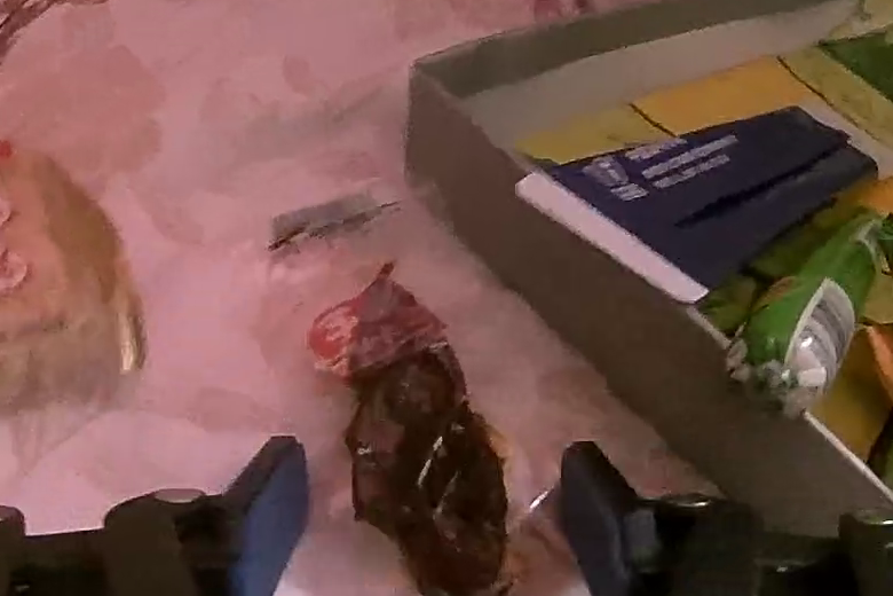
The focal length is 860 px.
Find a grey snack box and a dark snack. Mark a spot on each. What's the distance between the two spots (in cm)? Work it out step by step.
Grey snack box: pixel (796, 460), depth ~ 14.0 cm
Dark snack: pixel (426, 460), depth ~ 13.9 cm
Difference in the image plane ~ 6.6 cm
Depth difference = 14.0 - 13.9 = 0.1 cm
Straight-line distance = sqrt(difference in the image plane**2 + depth difference**2) = sqrt(6.6**2 + 0.1**2) = 6.6 cm
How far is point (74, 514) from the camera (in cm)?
14.8
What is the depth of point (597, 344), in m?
0.178
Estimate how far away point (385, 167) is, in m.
0.231
